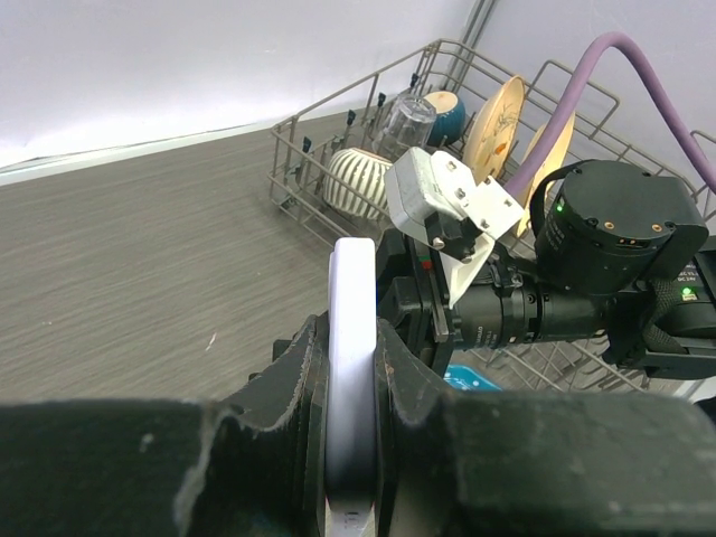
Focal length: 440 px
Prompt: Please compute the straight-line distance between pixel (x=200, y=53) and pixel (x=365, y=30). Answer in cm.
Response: 29.9 cm

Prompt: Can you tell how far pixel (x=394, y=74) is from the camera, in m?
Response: 0.882 m

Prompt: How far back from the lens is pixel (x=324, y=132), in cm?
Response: 78.3 cm

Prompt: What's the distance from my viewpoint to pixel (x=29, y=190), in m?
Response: 0.575 m

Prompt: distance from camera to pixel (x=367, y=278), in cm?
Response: 11.9 cm

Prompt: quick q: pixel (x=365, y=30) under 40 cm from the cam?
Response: no

